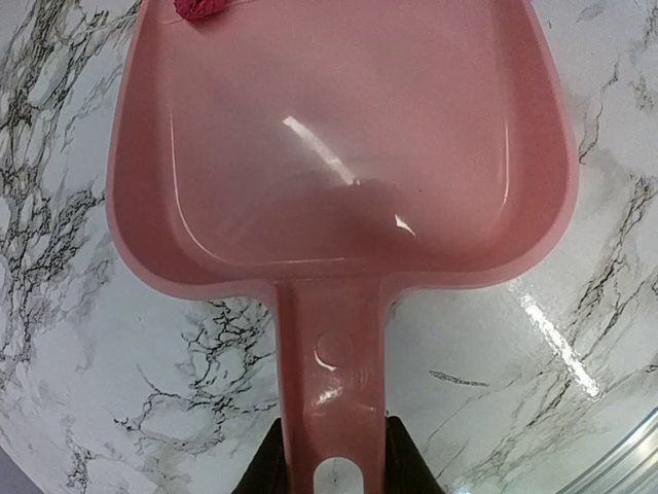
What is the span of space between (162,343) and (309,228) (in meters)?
0.09

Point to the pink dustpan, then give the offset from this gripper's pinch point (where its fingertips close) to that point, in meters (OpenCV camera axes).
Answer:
[339, 135], offset (0.000, -0.093, 0.018)

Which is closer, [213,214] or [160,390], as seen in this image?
[213,214]

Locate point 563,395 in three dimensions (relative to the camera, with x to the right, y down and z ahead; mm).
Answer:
(109, 67, 131)

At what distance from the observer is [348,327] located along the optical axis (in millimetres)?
78

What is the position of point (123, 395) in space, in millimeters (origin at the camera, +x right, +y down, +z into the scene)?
(-118, 79, 159)

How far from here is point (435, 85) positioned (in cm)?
10.6

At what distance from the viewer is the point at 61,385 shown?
0.17 meters

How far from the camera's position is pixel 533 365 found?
129mm

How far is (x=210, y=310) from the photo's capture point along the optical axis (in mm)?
139

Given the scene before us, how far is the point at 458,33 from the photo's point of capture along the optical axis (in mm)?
103

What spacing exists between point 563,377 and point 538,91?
0.401ft

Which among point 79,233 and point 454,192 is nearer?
point 454,192

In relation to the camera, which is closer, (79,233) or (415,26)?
(415,26)

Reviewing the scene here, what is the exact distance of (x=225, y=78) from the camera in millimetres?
112

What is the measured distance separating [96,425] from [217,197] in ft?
0.60

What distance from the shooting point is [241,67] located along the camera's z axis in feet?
0.36

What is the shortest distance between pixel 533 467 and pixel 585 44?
0.20 meters
